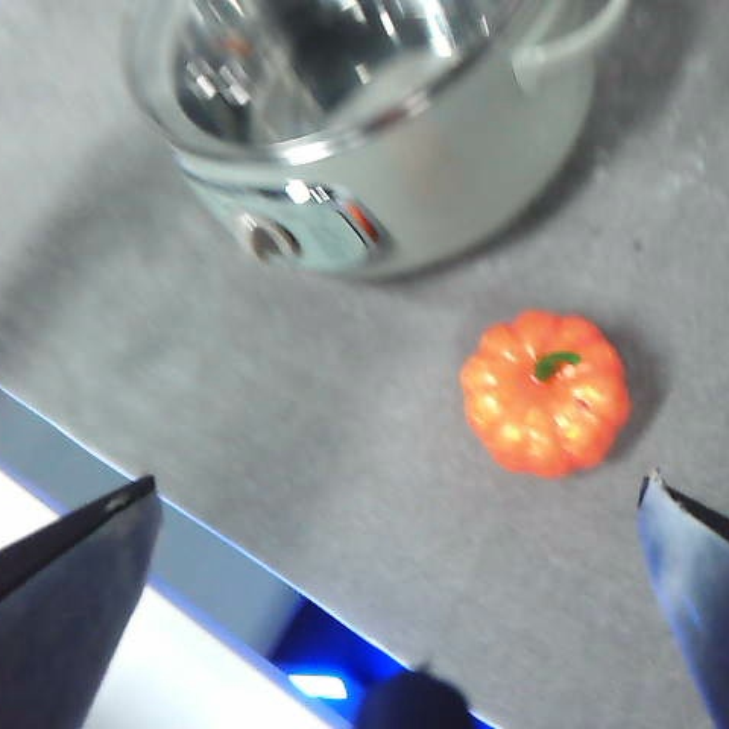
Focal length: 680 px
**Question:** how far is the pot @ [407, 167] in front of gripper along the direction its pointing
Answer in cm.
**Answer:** 21.6 cm ahead.

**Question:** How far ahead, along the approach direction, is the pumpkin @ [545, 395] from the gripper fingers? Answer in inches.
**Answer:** 6.8 in along the approach axis.

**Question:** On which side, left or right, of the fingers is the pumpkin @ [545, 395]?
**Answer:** The pumpkin @ [545, 395]? right.

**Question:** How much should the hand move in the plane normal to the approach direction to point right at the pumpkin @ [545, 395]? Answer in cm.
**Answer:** Move the gripper 6.7 cm right and 5.6 cm down.

